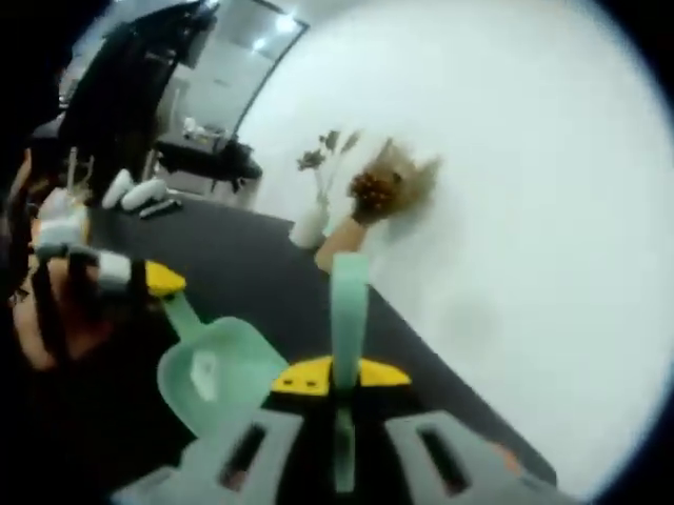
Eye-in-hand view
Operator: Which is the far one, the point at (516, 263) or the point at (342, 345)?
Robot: Of the point at (516, 263) and the point at (342, 345), the one sitting further away is the point at (516, 263).
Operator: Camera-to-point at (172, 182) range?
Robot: The camera's distance to the point at (172, 182) comes out to 153.5 cm.
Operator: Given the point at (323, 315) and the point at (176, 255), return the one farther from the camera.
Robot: Of the two, the point at (323, 315) and the point at (176, 255), the farther is the point at (323, 315).
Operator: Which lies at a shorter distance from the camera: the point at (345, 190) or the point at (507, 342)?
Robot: When the point at (345, 190) and the point at (507, 342) are compared by distance to the camera, the closer is the point at (507, 342).
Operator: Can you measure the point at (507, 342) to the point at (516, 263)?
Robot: The 3D distance between the point at (507, 342) and the point at (516, 263) comes to 16.6 cm.
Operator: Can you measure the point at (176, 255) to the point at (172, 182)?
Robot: The point at (176, 255) and the point at (172, 182) sit about 199.0 cm from each other.
